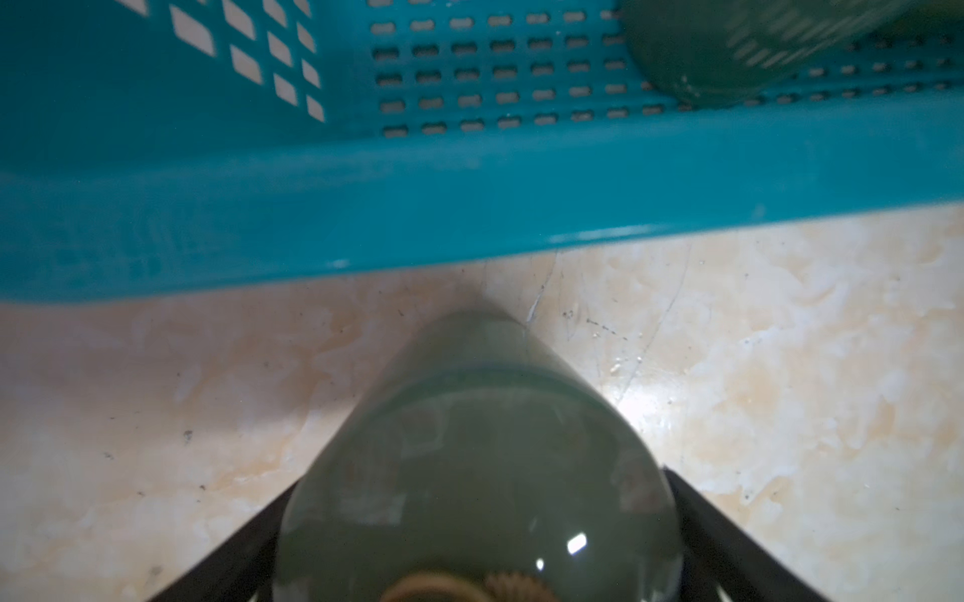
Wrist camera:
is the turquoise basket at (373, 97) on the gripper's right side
no
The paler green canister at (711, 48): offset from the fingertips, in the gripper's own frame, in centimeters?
Move the gripper 7.6 centimeters to the right, 10.7 centimeters up and 7.5 centimeters forward.
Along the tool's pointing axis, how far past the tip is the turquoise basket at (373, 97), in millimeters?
It's 90 millimeters.
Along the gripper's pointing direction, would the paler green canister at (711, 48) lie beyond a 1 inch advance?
yes
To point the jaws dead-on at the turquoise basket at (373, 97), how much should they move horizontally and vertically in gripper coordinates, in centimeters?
To center the turquoise basket at (373, 97) on the tool axis, the gripper moves 4.4 centimeters to the left and 9.4 centimeters up.
